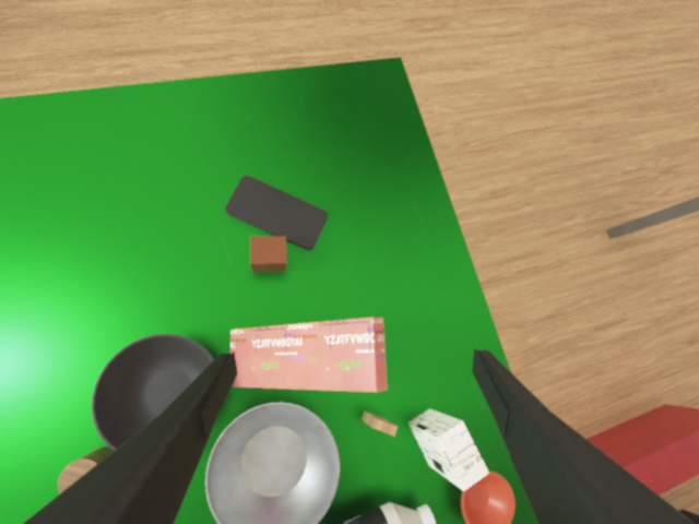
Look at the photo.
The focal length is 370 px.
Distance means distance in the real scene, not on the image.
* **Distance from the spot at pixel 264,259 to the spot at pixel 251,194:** 12.5 cm
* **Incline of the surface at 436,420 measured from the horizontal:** 90°
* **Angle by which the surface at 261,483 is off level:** 0°
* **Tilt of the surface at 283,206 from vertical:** 90°
